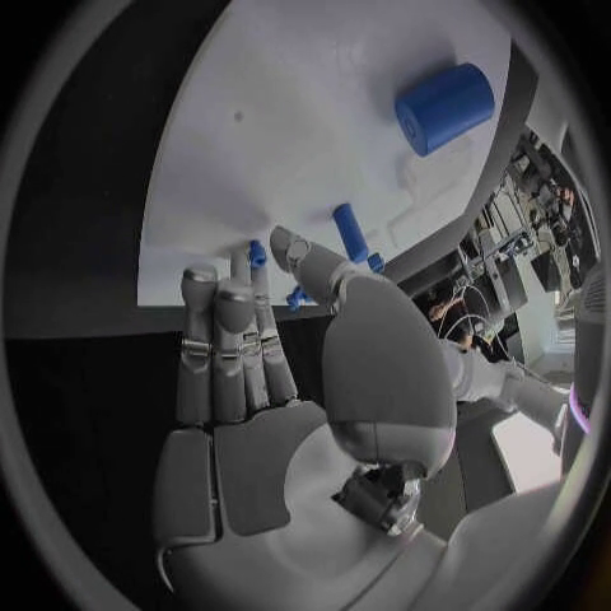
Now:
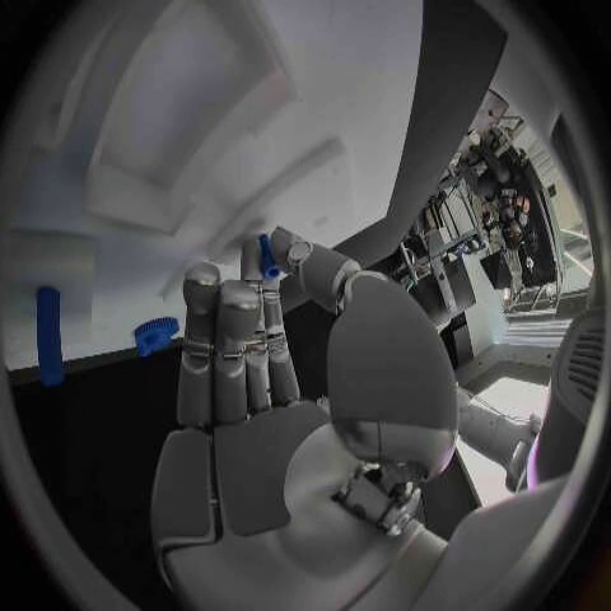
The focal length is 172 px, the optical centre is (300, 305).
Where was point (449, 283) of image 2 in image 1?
[503, 282]
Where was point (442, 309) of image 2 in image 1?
[496, 308]
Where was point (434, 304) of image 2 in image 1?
[490, 303]
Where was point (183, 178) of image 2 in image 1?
[416, 185]
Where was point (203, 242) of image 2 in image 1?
[393, 218]
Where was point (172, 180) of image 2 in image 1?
[414, 184]
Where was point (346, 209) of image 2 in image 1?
[447, 211]
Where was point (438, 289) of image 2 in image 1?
[492, 288]
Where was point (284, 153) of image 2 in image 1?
[442, 183]
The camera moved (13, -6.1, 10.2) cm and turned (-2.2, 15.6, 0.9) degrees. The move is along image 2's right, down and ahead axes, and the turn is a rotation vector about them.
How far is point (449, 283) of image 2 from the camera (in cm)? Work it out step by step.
In image 1: (503, 282)
Lens distortion: too large to triangulate
Depth ~ 96.4 cm
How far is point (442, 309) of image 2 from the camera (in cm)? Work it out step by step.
In image 1: (496, 308)
Lens distortion: too large to triangulate
Depth ~ 97.0 cm
